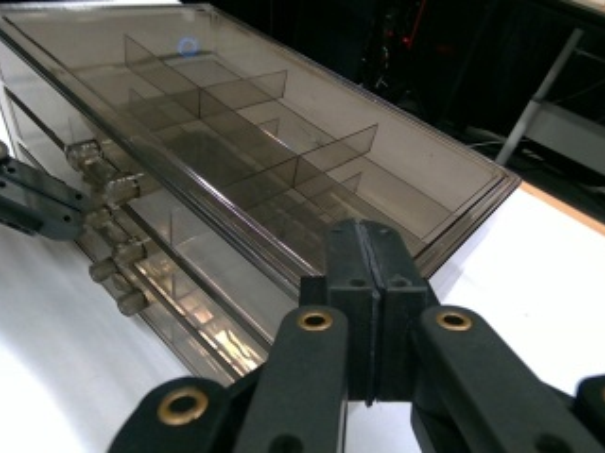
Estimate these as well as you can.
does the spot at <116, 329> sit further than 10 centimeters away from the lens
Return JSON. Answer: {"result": true}
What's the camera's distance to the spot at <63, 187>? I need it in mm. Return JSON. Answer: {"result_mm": 198}
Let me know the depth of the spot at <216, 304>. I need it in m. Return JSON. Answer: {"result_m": 0.143}
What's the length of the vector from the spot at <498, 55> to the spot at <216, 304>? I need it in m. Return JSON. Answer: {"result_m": 2.009}
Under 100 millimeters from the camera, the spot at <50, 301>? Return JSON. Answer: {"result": false}
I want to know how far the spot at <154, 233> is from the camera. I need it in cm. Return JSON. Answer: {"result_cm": 15.9}
